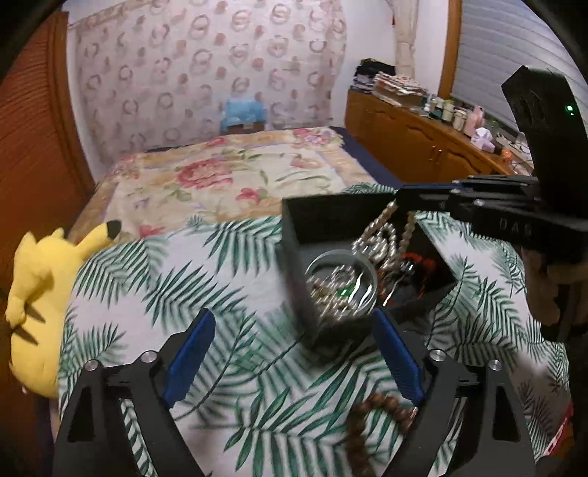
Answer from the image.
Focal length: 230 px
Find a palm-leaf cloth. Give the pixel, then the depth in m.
column 228, row 279, 0.214 metres
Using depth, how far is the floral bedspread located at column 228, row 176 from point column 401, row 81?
approximately 1.469 metres
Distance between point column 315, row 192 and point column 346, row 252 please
approximately 0.628 metres
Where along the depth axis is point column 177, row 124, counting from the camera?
approximately 1.505 metres
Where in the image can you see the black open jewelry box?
column 294, row 250
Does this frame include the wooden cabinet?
yep
